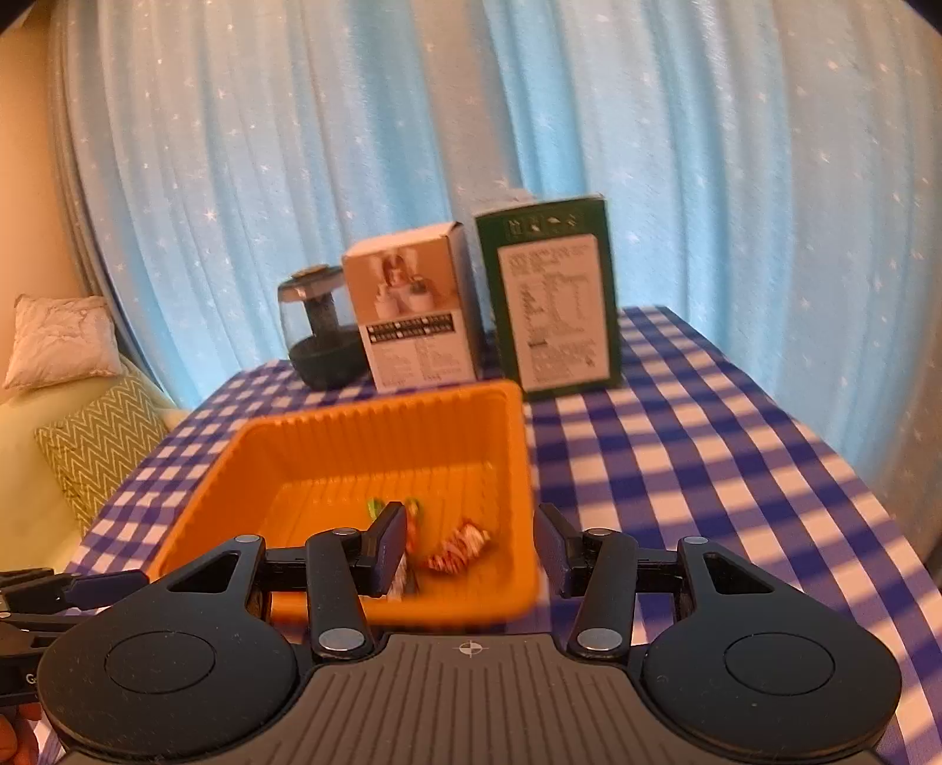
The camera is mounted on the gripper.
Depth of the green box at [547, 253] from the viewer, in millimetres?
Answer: 393 millimetres from the camera.
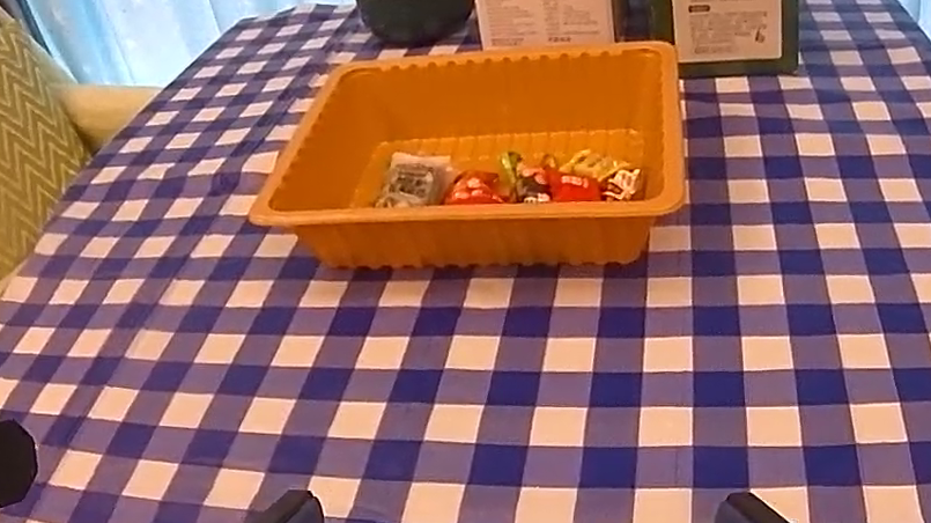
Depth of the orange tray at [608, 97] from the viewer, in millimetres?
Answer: 657 millimetres from the camera.
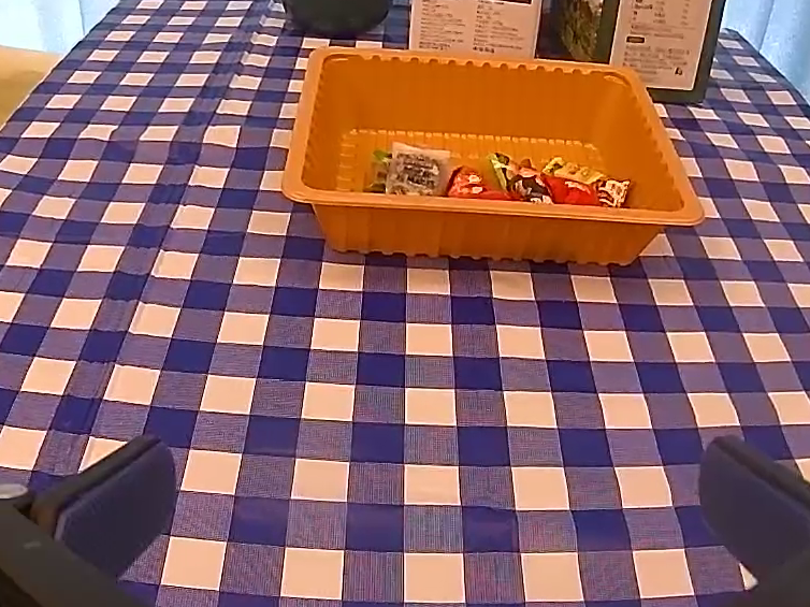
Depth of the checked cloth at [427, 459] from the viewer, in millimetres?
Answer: 412 millimetres from the camera.
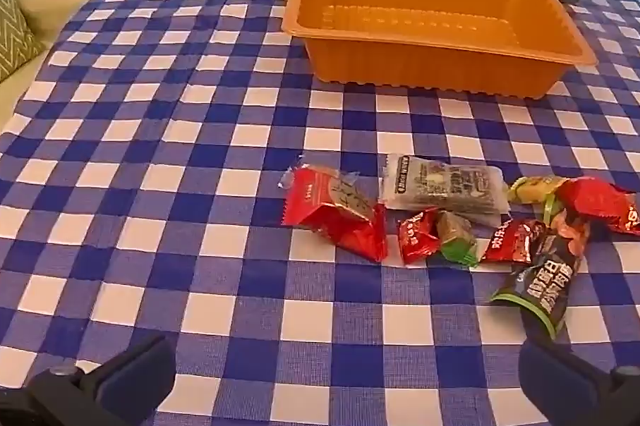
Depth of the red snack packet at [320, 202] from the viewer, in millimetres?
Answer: 307 millimetres from the camera.
